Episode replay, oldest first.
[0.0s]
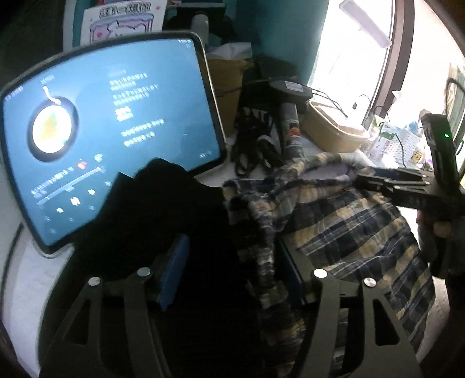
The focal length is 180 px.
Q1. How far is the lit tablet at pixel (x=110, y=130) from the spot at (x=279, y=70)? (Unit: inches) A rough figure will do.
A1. 12 in

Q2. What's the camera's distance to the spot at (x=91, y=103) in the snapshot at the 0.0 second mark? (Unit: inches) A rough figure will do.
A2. 4 in

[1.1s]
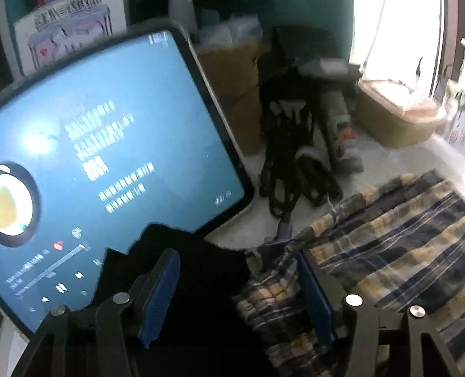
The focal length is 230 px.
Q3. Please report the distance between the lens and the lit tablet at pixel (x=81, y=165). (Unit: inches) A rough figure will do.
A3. 5 in

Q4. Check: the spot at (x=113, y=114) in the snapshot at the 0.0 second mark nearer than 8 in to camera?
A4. Yes

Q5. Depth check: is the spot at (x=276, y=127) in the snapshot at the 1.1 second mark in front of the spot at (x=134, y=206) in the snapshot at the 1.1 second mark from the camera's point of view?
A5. No

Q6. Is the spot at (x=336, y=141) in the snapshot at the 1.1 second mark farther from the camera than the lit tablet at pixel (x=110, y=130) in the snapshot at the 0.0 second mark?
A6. Yes

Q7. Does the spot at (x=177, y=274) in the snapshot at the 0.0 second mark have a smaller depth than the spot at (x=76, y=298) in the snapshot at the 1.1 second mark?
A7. Yes

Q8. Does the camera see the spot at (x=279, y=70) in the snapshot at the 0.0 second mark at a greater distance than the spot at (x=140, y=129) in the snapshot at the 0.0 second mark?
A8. Yes

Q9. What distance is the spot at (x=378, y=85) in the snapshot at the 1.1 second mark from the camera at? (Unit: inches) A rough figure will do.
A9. 10 in

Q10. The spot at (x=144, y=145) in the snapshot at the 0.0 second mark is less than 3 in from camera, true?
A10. No

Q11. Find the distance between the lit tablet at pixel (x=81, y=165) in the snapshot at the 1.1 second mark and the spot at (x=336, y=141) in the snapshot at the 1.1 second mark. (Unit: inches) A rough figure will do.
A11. 9 in

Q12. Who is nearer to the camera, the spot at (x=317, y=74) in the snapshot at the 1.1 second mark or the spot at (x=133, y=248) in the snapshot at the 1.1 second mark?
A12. The spot at (x=133, y=248) in the snapshot at the 1.1 second mark

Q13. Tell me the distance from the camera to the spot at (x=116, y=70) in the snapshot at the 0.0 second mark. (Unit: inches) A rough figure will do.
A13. 4 in

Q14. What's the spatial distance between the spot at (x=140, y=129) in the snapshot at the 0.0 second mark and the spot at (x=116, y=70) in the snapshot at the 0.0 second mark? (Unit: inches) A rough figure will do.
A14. 3 in

